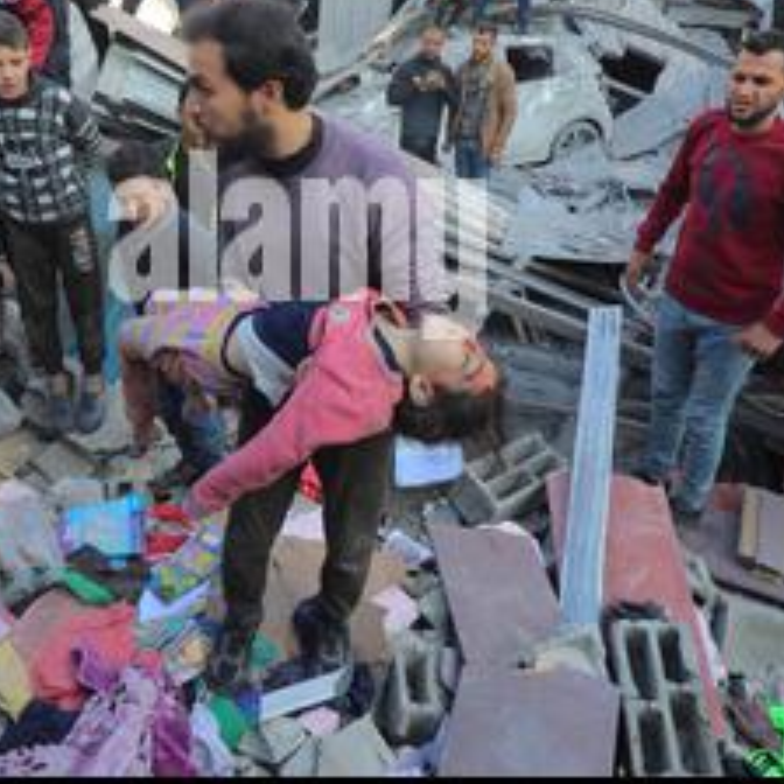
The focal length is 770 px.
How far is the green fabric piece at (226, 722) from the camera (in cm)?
240.2
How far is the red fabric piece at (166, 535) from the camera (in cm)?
307.8
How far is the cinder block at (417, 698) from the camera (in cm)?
236.9
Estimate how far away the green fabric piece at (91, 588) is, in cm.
278.5
